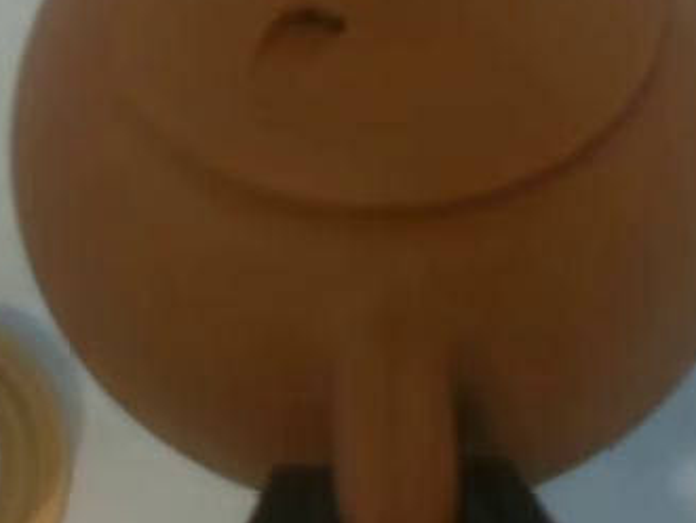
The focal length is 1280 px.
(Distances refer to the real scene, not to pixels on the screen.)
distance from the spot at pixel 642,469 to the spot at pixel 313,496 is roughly 16.4 centimeters
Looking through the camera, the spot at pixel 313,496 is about 10.7 centimeters away.
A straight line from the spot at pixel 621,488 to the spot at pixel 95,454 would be 10.3 centimeters long.
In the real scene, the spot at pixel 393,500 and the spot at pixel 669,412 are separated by 17.5 centimeters, point to point.
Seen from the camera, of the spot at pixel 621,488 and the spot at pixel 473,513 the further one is the spot at pixel 621,488.
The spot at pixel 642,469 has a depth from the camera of 25.8 centimeters.
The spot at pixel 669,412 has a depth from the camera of 26.3 centimeters.
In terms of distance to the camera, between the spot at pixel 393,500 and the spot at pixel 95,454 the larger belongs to the spot at pixel 95,454.
